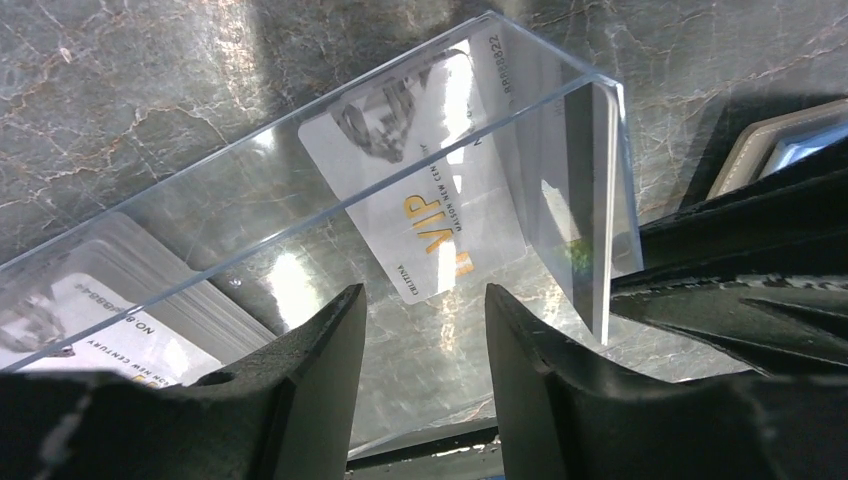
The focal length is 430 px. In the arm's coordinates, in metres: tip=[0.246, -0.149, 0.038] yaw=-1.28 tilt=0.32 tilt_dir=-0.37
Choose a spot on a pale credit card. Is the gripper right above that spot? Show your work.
Pale credit card: pixel (437, 222)
Where the gripper would land: (410, 244)
Error right in the image: about 0.010 m
Error up in the image: about 0.012 m
Image right, in the arm's axes = (cos(yaw), sin(yaw)) = (cos(-1.28), sin(-1.28)) = (0.287, -0.958)
Image up, in the arm's axes = (-sin(yaw), cos(yaw)) = (0.958, 0.287)
Move = error right * image right + error up * image up = 0.010 * (0.287, -0.958) + 0.012 * (0.958, 0.287) = (0.014, -0.006) m
Goal = tip + move = (0.246, -0.149) + (0.014, -0.006) = (0.260, -0.155) m
Length of the move = sqrt(0.014^2 + (-0.006)^2) = 0.015 m
Lined up (within 0.02 m)? 0.015 < 0.02, so yes
